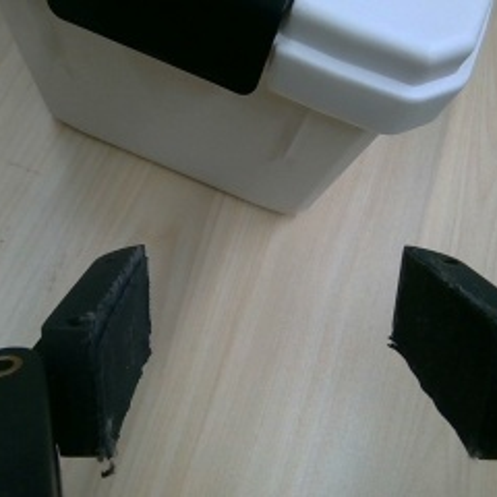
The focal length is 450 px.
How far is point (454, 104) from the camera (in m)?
0.298
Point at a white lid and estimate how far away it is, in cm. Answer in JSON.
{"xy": [371, 59], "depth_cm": 12.0}
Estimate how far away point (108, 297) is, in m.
0.078
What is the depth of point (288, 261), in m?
0.250
